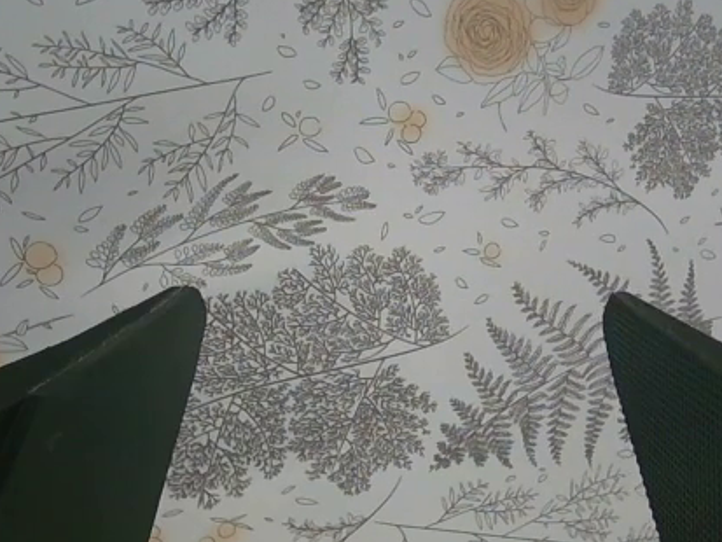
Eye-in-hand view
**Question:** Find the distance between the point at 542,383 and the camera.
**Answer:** About 0.314 metres from the camera.

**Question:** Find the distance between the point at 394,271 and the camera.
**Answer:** About 0.284 metres from the camera.

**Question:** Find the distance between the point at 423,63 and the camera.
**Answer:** About 0.269 metres from the camera.

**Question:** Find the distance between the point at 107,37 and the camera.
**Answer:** About 0.238 metres from the camera.

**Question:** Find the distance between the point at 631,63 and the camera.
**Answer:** About 0.293 metres from the camera.

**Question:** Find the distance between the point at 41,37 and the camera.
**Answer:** About 0.233 metres from the camera.

